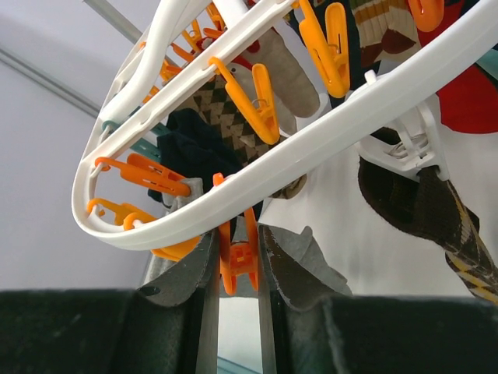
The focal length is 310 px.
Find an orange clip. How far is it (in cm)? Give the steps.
Location: (329, 54)
Edge pixels: (308, 49), (348, 47)
Size in pixels = √((348 − 308)² + (49 − 47)²) = 40 px
Physical size ≈ 2.8 cm
Depth = focal length × physical size ÷ size in pixels = 310 × 2.8 ÷ 40 = 21.7 cm
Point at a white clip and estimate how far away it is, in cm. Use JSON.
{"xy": [419, 151], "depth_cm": 13.9}
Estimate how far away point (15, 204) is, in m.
0.746
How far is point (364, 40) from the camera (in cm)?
47.6
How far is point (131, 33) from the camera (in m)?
0.426
